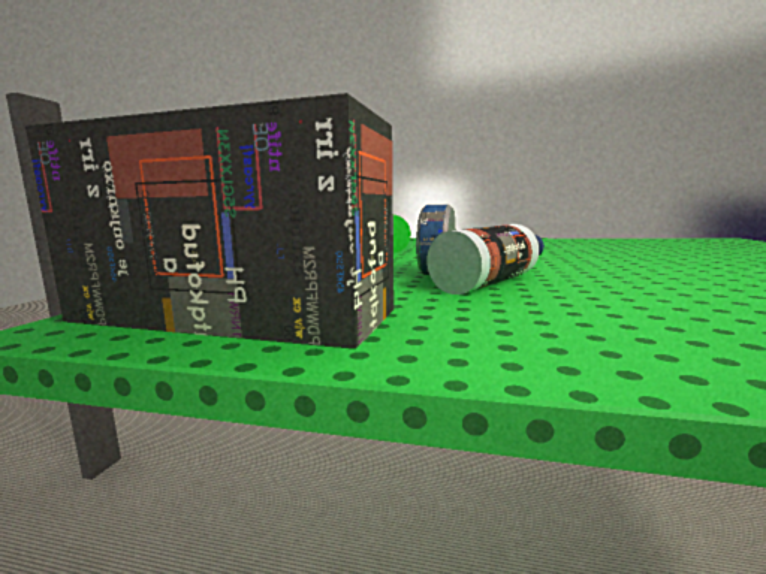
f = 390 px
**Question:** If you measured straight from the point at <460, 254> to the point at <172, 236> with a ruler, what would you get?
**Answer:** 23.4 centimeters.

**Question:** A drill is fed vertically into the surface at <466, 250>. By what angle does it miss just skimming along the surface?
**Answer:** 0°.

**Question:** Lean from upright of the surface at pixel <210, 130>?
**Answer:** 0°.

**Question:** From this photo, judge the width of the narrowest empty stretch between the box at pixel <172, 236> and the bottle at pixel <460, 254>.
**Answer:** 8.0 centimeters.

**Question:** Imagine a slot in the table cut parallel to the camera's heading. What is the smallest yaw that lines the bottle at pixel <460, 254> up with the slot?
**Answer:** 43°.

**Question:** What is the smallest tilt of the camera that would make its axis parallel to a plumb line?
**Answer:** 78°.

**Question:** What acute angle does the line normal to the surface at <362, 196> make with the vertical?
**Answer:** 90°.

